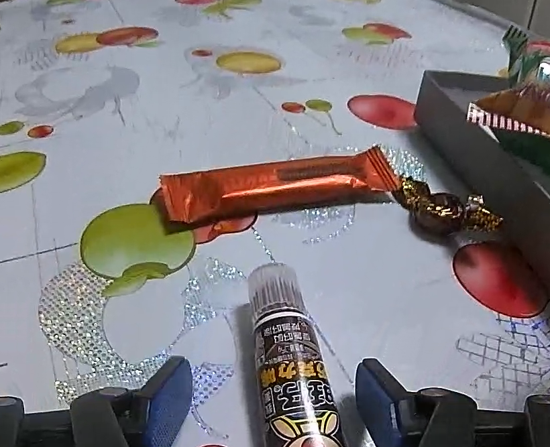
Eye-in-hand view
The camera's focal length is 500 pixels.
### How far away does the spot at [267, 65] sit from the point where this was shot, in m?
It's about 0.404 meters away.

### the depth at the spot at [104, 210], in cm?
24.1 centimeters from the camera.

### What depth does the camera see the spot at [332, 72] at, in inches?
Somewhere near 15.9 inches.

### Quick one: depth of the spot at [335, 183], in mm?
Approximately 254 millimeters.

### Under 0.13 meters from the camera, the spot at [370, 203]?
no

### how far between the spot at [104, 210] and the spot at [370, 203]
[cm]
Looks like 13.6 centimeters.

